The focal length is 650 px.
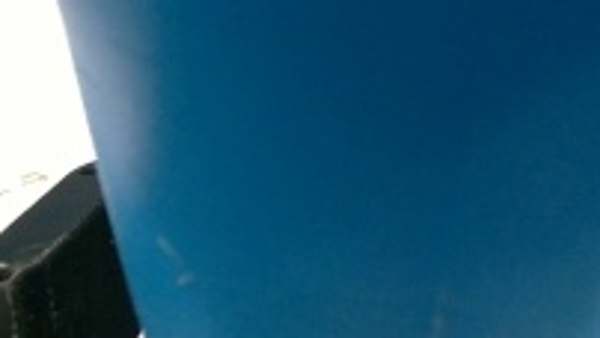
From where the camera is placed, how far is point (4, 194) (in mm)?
213

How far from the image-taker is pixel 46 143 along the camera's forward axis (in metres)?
0.229

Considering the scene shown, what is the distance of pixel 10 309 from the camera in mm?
69

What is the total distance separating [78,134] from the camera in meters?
0.232

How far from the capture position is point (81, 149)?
22.7 cm

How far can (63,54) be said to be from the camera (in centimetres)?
26.7

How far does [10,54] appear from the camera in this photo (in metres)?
0.267

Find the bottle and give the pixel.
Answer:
[435,134]

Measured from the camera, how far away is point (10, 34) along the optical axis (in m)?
0.278
